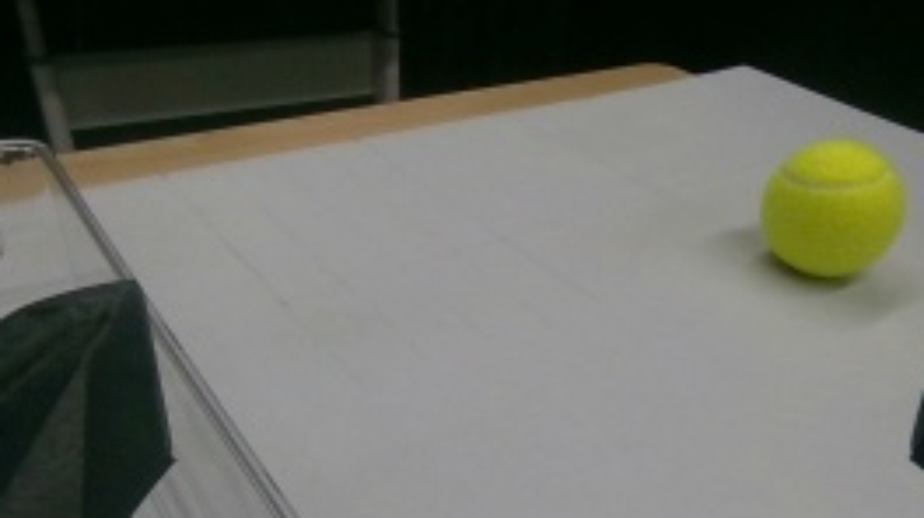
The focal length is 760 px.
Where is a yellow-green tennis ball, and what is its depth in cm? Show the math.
Position in the image: (834, 190)
Endpoints: (764, 208), (904, 208)
Size in pixels = 904 - 764 = 140 px
Physical size ≈ 6.4 cm
Distance = focal length · physical size / size in pixels = 760 · 6.4 / 140 = 34.7 cm
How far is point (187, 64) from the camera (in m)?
1.51
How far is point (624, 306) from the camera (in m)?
0.35
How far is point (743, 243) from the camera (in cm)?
41.6
